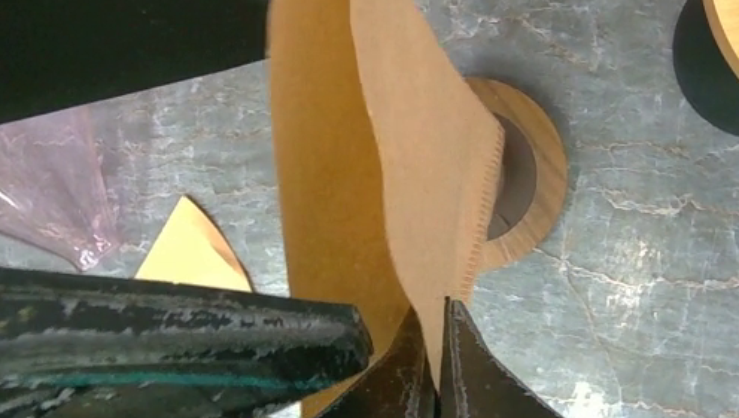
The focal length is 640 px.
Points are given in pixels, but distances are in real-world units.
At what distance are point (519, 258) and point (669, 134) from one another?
3.91 inches

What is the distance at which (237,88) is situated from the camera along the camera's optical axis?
0.379 metres

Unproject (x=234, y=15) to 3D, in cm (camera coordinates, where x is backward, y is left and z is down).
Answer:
(-13.0, 2.5, -3.7)

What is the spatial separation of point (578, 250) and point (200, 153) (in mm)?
222

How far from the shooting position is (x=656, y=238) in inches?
12.39

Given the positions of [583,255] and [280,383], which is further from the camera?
[583,255]

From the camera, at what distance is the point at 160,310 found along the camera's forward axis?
73 mm

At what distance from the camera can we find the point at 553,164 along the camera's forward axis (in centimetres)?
31.6

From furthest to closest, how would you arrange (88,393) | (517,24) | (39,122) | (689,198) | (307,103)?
(39,122)
(517,24)
(689,198)
(307,103)
(88,393)

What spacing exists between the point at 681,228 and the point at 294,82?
0.862 ft

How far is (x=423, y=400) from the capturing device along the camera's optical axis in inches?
3.43

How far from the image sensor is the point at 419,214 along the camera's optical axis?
13.1 cm

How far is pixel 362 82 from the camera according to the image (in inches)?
4.46

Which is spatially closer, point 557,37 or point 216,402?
point 216,402

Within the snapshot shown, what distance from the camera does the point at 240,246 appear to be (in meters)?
0.383

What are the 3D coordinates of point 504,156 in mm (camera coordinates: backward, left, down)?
(-320, -69, -26)

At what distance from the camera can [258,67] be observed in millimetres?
375

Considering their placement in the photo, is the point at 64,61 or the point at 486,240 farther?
the point at 486,240

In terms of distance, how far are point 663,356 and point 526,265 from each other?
0.086 metres

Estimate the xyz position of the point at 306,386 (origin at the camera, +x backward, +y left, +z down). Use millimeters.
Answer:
(-90, 9, 25)

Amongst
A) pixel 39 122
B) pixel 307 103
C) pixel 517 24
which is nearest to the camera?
pixel 307 103

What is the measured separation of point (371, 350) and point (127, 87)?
0.079m

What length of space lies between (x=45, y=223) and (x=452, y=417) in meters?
0.400
